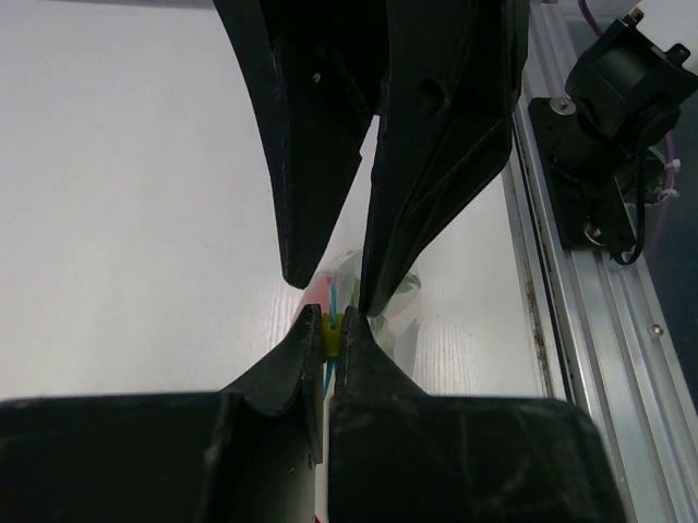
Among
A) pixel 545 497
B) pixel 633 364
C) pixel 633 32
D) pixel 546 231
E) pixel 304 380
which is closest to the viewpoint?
pixel 545 497

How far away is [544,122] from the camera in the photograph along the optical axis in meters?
0.47

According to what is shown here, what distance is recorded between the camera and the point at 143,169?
421 mm

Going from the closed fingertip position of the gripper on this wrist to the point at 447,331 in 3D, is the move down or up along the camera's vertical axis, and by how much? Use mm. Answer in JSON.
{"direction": "down", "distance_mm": 38}

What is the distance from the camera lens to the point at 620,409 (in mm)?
341

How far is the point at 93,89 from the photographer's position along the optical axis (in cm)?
46.7

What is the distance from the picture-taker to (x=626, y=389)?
348 mm

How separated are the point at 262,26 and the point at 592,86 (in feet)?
1.09

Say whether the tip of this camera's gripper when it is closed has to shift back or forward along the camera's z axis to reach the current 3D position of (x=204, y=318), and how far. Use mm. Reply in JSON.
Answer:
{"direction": "forward", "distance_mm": 204}

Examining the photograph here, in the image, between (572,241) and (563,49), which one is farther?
(563,49)

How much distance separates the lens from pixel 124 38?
509 mm

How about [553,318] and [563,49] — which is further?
[563,49]

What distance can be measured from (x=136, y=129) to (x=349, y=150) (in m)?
0.38

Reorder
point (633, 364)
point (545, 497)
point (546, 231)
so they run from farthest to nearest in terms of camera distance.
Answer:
point (546, 231)
point (633, 364)
point (545, 497)

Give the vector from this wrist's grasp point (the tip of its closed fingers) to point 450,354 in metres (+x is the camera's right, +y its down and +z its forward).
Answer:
(0.088, 0.056, 0.205)

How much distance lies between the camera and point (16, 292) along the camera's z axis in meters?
0.35

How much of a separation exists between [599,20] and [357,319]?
65.9cm

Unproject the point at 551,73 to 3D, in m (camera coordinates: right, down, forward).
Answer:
(0.247, -0.241, 0.525)

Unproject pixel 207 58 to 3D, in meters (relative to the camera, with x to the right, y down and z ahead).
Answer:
(-0.171, -0.249, 0.502)

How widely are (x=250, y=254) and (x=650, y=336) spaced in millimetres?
362

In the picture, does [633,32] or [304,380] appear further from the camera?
[633,32]

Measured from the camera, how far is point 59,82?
0.47 m

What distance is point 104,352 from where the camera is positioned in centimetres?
33.5

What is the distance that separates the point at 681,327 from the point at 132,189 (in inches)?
20.62

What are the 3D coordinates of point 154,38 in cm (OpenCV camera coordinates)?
(-24.0, -27.8, 51.3)

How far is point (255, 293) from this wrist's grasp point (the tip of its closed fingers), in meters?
0.23

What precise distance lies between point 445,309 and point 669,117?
0.760ft
